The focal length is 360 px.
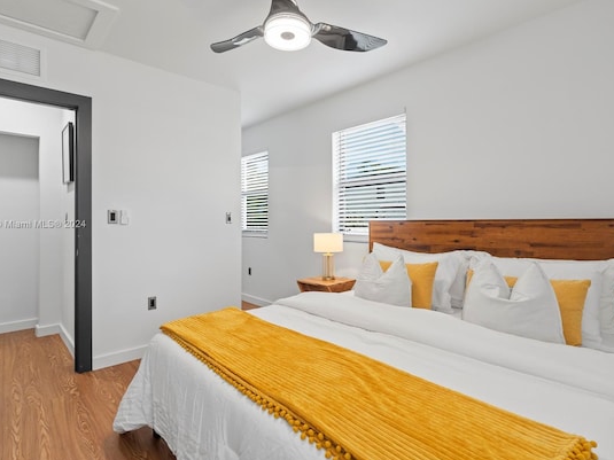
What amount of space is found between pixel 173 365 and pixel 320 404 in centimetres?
88

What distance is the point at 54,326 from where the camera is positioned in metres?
3.84

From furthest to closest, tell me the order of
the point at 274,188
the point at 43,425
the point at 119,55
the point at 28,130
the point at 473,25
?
the point at 274,188 → the point at 28,130 → the point at 119,55 → the point at 473,25 → the point at 43,425

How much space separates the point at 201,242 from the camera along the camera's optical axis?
11.8ft

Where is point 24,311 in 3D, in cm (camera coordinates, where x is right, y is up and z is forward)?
(-311, -90, 395)

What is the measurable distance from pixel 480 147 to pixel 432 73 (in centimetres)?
80

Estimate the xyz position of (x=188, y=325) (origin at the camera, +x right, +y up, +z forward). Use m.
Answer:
(-0.67, -0.54, 2.02)

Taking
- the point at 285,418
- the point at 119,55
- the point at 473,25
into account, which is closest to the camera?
the point at 285,418

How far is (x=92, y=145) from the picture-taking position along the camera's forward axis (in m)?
2.92

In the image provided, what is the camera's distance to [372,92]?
3535 mm

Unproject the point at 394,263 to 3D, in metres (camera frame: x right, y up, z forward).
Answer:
(0.60, -0.23, 2.47)

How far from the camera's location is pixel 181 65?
3187 mm

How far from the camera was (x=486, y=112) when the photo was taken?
2745 millimetres

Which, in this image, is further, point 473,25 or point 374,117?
point 374,117

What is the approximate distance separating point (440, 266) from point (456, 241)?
0.43m

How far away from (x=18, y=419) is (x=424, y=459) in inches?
98.0

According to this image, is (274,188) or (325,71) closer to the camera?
(325,71)

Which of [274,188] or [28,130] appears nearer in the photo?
[28,130]

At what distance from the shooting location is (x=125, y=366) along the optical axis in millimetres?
3029

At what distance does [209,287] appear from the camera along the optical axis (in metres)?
3.64

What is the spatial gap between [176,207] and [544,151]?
10.0 feet

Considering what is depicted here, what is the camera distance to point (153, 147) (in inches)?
128

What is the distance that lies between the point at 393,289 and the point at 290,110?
2.93m
